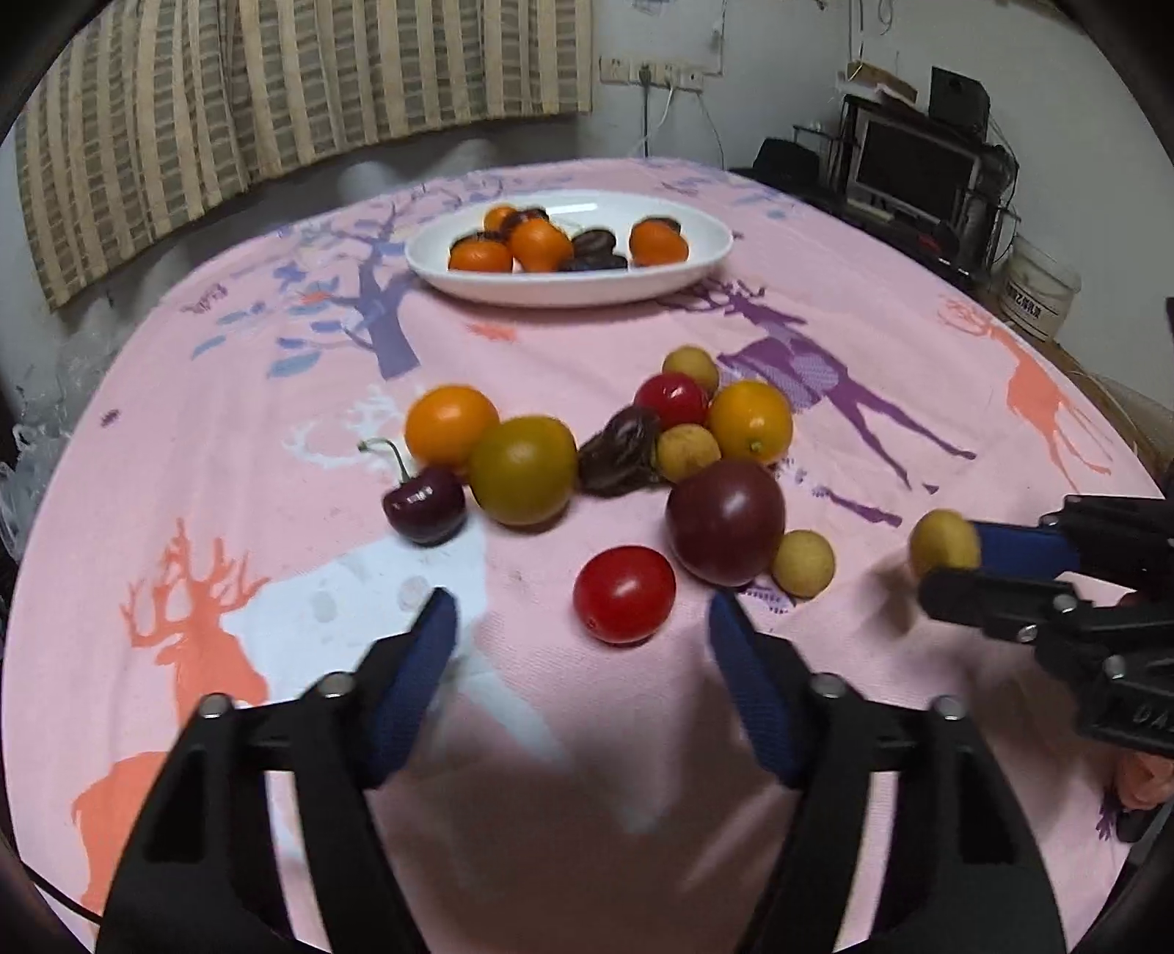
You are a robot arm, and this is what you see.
- If this photo were flipped horizontally, which side of the cherry @ 425,505 would the yellow-brown fruit @ 943,542 appear on, left or right?
- Left.
- If a person looks straight into the lens, is the cherry @ 425,505 on their right side relative to the dark plum?
- Yes.
